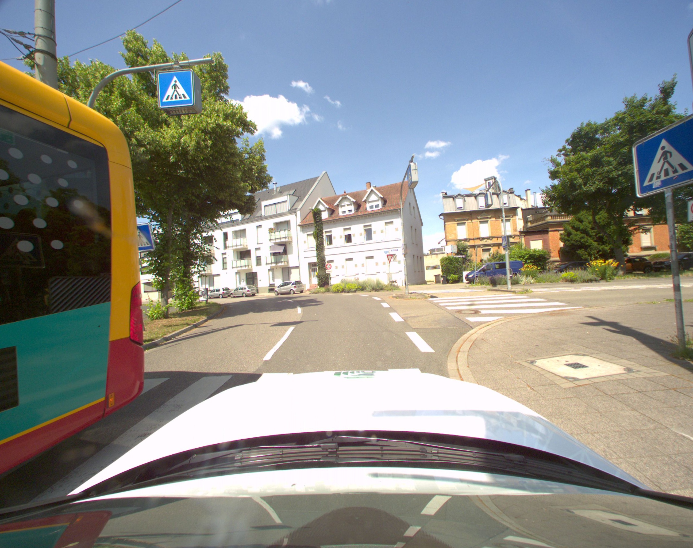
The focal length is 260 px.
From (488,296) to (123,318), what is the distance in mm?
12470

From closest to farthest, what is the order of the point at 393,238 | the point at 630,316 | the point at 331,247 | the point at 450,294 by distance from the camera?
the point at 630,316
the point at 450,294
the point at 393,238
the point at 331,247

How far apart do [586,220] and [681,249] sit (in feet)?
46.3

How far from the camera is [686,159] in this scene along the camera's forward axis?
3230 mm

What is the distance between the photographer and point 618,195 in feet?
54.6

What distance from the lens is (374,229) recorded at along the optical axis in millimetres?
29567

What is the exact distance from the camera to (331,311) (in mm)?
10329

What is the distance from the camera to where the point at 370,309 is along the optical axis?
394 inches

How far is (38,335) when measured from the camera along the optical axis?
1.87 metres

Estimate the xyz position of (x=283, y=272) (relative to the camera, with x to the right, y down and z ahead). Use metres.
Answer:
(-9.26, 0.00, 35.05)

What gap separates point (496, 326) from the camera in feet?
21.2

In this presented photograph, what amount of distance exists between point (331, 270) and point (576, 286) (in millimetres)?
18444

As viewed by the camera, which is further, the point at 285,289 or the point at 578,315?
the point at 285,289

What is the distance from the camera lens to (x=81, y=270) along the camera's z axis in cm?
214

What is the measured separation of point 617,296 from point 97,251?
562 inches

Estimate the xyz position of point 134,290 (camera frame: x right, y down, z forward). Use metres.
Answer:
(-2.14, 0.17, 2.56)

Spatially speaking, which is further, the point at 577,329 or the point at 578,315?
the point at 578,315

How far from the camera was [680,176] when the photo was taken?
10.8ft

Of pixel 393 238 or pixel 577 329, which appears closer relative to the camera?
pixel 577 329

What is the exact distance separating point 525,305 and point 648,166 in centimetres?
608

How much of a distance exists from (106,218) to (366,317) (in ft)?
22.6

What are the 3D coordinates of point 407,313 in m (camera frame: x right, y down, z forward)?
(1.89, 1.37, 8.76)

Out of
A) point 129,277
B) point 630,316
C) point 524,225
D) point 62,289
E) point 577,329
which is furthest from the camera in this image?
point 524,225
